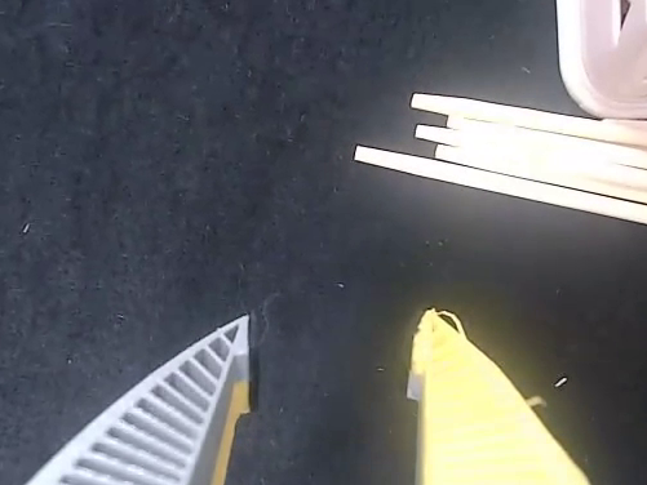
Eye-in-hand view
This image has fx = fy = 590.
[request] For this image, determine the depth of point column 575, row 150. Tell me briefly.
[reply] Point column 575, row 150 is at a depth of 18.6 centimeters.
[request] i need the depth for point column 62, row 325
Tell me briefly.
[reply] Point column 62, row 325 sits 18.5 centimeters from the camera.
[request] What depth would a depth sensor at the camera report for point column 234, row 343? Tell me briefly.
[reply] The scene depth at point column 234, row 343 is 12.3 centimeters.
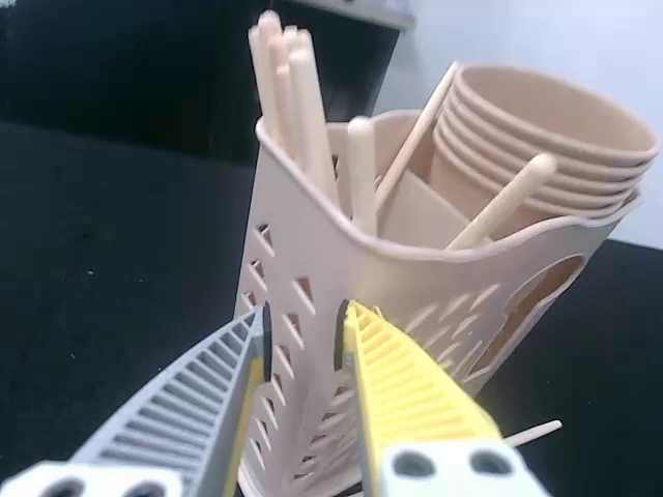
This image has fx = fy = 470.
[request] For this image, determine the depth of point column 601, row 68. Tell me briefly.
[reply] Point column 601, row 68 is at a depth of 83.1 centimeters.
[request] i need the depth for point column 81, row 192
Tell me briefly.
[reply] Point column 81, row 192 sits 36.7 centimeters from the camera.
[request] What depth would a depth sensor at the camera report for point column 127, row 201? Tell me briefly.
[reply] The scene depth at point column 127, row 201 is 37.3 centimeters.
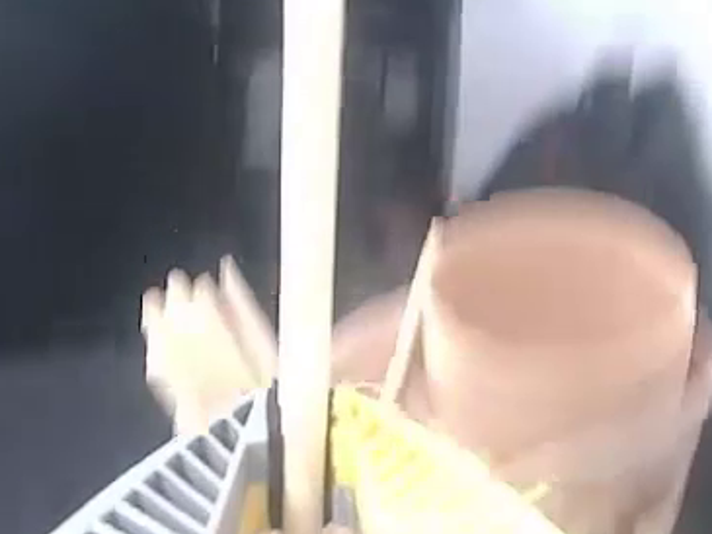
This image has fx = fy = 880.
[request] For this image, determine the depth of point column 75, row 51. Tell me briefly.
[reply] Point column 75, row 51 is at a depth of 70.3 centimeters.
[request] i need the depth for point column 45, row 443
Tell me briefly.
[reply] Point column 45, row 443 sits 46.2 centimeters from the camera.
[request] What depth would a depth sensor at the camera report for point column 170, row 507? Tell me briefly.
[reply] The scene depth at point column 170, row 507 is 9.8 centimeters.
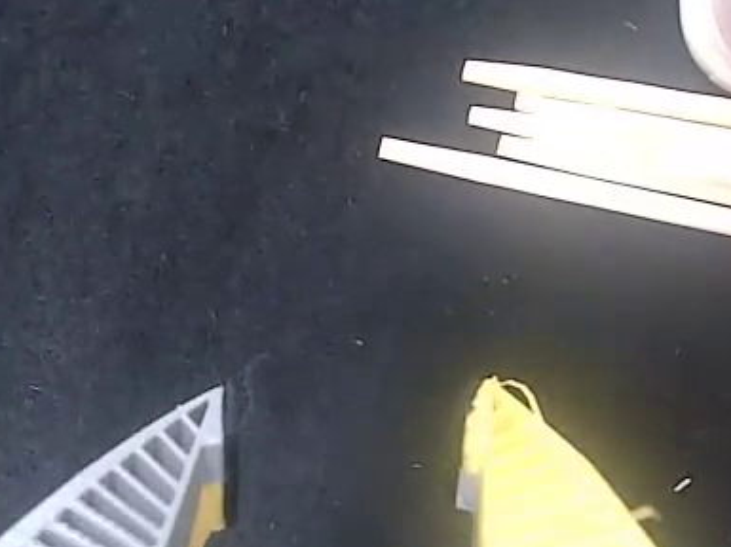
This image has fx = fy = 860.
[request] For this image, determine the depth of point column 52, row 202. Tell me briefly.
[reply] Point column 52, row 202 is at a depth of 18.3 centimeters.
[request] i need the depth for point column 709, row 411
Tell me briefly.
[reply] Point column 709, row 411 sits 19.1 centimeters from the camera.
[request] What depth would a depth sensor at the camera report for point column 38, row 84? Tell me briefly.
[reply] The scene depth at point column 38, row 84 is 18.3 centimeters.
